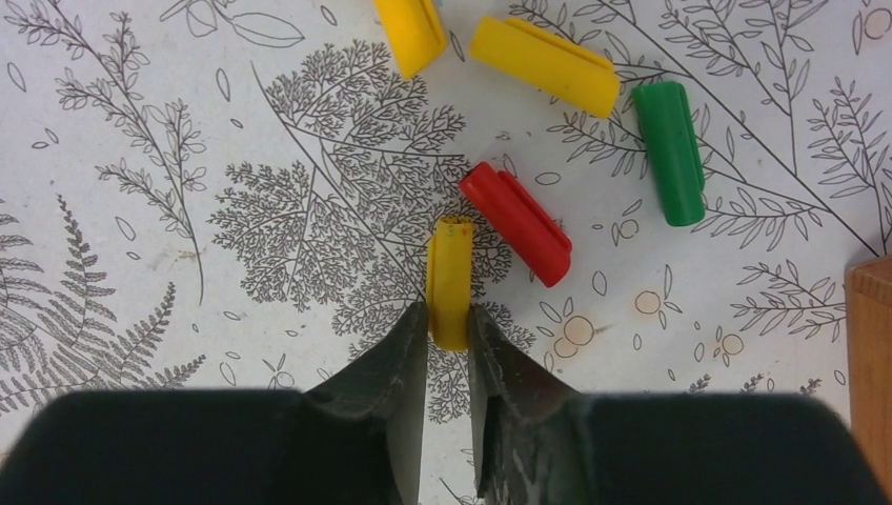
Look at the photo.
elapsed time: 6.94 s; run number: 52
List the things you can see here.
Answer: Yellow, red and green cap-like pieces, dark gripper fingers, a plant-patterned surface and the edge of a brown wooden object.
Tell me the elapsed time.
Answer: 6.94 s
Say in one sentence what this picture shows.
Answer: A dark two-fingered gripper is positioned around a yellow pen-cap-like piece on a white surface printed with plants, with other coloured pieces nearby.
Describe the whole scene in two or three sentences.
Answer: The view looks down on a white surface covered in dark line drawings of leaves, ferns and small berries. Several small cap-like pieces in bright colours lie scattered on it, and the dark fingers of a gripper reach in from the bottom around one of them. Part of a brown wooden object shows at the right edge.
How long is the red cap at x=515, y=223 at its longest point? Report lengths in centimetres.
Answer: 4.2
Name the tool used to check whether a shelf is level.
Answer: A spirit level
